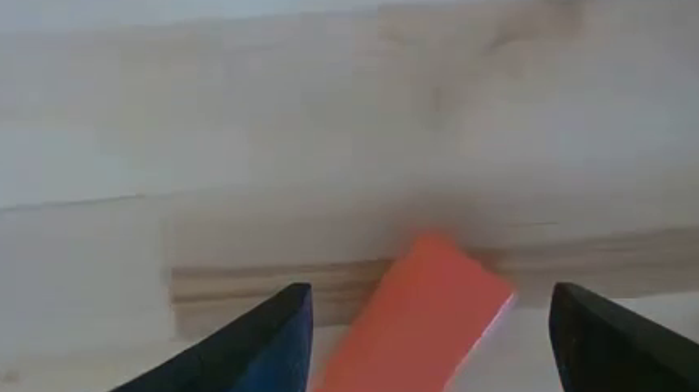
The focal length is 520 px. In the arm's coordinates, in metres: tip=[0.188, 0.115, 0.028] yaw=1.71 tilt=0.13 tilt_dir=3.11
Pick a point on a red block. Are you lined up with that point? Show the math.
Red block: pixel (412, 342)
Where the gripper would land: (420, 258)
Offset right in the picture ≈ -0.002 m
Offset up in the picture ≈ -0.022 m
Picture right, in the arm's axes = (cos(yaw), sin(yaw)) = (cos(1.71), sin(1.71)) = (-0.139, 0.990)
Picture up, in the arm's axes = (-sin(yaw), cos(yaw)) = (-0.990, -0.139)
Move = offset right × picture right + offset up × picture up = -0.002 × (-0.139, 0.990) + (-0.022) × (-0.990, -0.139) = (0.022, 0.001) m
New position = tip + move = (0.188, 0.115) + (0.022, 0.001) = (0.210, 0.116) m
Length of the move = √(0.022² + 0.001²) = 0.022 m
Lined up (within 0.02 m)? 0.022 ≥ 0.02, so no
